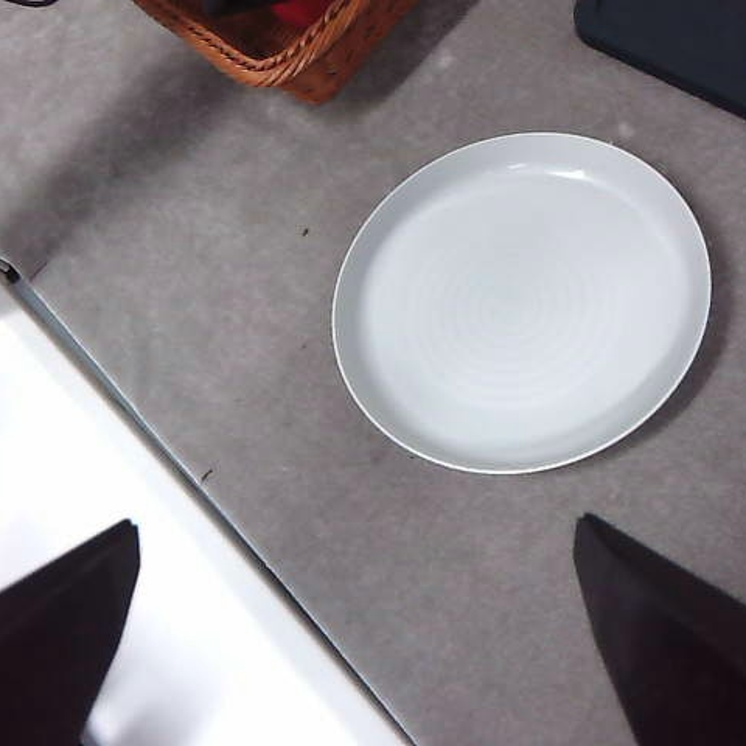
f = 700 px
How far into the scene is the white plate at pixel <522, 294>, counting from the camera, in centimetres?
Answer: Somewhere near 36.3 cm.
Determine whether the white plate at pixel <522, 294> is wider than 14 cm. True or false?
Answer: true
